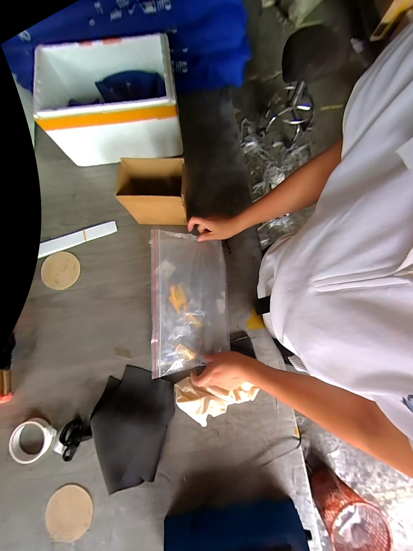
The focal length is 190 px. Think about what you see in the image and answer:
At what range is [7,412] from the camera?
477 mm

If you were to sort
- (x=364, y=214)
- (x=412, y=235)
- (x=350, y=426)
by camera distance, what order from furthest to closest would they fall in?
(x=350, y=426) → (x=364, y=214) → (x=412, y=235)

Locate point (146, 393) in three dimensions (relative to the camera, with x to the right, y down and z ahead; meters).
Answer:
(-0.147, 0.288, 0.475)

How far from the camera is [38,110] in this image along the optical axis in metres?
0.443

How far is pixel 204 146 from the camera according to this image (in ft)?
1.972

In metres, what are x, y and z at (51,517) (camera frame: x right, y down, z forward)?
(-0.348, 0.542, 0.436)

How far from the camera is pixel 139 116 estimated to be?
46.1cm

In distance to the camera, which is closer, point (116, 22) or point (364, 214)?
point (364, 214)

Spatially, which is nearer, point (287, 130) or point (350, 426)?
point (350, 426)

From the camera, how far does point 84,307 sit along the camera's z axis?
0.527 m

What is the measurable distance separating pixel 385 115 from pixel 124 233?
554 millimetres

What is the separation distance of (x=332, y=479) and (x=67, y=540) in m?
1.240

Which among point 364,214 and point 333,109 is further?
point 333,109

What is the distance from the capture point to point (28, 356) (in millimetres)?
503

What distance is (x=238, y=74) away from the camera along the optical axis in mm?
604

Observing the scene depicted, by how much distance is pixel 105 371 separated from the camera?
0.499m

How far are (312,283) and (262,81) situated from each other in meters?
1.723

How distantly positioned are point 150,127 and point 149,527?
0.936 metres

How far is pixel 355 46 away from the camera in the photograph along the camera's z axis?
1.307 meters

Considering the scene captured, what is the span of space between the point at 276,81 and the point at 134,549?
2202 millimetres

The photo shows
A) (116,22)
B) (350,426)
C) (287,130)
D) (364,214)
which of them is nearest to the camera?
(364,214)

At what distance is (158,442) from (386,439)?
424 millimetres

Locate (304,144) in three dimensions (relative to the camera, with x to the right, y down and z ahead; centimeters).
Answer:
(67.2, -89.7, 133.6)
